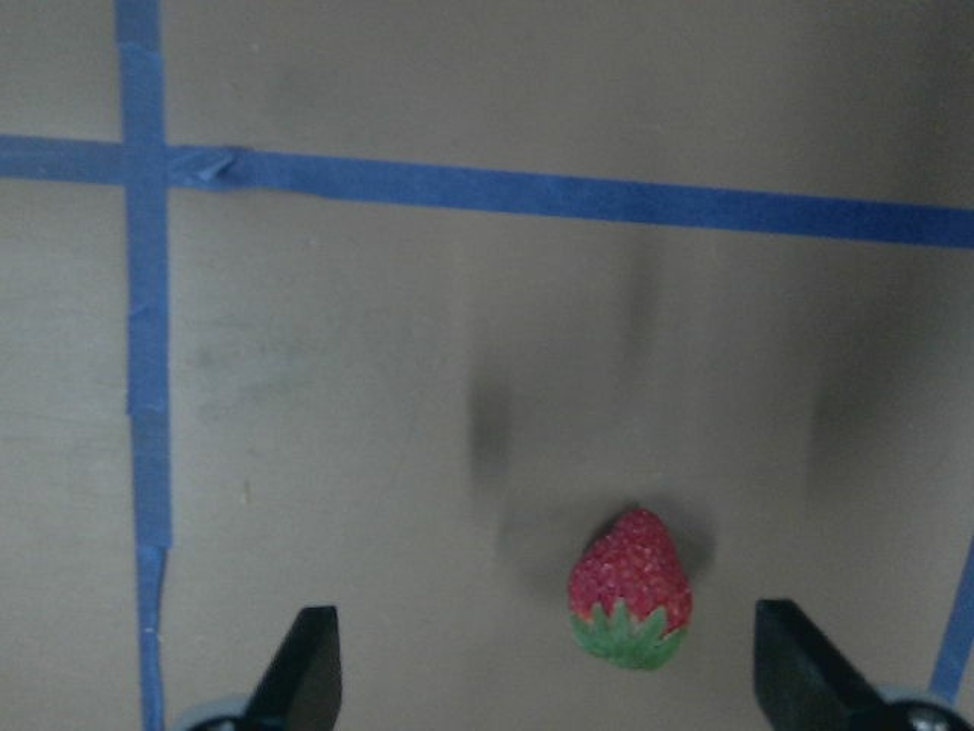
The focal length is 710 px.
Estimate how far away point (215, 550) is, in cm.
19.6
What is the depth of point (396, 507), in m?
0.20
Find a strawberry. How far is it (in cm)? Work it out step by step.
Pixel: (630, 602)
Opposite edges: (604, 535), (653, 668)
Size in the image = √((653 − 604)² + (668 − 535)²) = 142 px
Actual size ≈ 3.5 cm
Distance = focal length × actual size ÷ size in the image = 710 × 3.5 ÷ 142 = 17.5 cm
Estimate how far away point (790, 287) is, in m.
0.18
